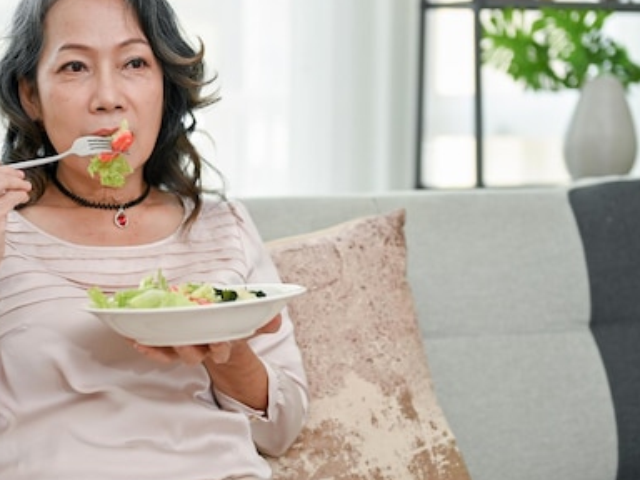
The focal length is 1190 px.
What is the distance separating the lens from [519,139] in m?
3.45

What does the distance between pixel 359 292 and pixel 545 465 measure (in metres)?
0.49

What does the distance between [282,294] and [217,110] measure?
1.64 metres

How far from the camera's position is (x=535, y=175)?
347 cm

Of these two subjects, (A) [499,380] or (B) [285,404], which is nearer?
(B) [285,404]

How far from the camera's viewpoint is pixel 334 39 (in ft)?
10.4

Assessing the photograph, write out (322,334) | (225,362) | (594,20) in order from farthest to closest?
(594,20) → (322,334) → (225,362)

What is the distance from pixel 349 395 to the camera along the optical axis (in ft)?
6.37

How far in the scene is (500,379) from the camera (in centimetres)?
220

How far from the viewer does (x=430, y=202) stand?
2.28 m

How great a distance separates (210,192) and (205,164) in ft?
0.19

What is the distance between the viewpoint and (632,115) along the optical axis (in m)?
3.24

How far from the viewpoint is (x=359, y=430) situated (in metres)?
1.92

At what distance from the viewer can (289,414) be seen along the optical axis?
1778 mm

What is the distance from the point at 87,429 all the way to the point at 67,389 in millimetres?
62

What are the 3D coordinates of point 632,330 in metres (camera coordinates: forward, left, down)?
(2.28, -0.59, 0.17)

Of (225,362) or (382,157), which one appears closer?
(225,362)

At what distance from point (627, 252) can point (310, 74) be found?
1.16 metres

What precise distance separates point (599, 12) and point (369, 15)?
1.99 ft

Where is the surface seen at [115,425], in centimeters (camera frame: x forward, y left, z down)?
(163, 28, 25)

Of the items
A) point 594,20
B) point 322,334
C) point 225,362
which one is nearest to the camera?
point 225,362

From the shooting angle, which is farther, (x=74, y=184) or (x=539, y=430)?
(x=539, y=430)

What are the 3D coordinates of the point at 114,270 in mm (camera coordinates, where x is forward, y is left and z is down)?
(1729, 299, 45)
